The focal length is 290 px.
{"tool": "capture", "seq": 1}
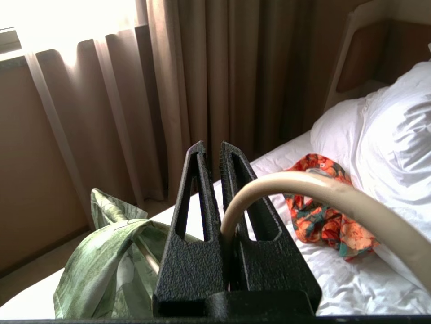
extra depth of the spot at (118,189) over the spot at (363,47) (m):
0.51
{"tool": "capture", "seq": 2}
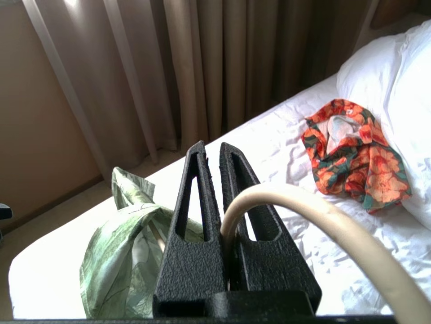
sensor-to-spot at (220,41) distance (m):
1.63
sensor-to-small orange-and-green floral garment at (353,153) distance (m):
0.90
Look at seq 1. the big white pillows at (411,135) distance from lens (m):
0.87
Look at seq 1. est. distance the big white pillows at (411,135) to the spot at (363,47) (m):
0.77
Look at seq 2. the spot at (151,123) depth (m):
1.90
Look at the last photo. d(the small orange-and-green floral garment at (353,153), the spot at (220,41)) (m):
1.06
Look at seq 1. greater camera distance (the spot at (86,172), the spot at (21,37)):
spot at (86,172)
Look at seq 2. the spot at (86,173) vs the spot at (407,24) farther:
spot at (86,173)
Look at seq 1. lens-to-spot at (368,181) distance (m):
1.00
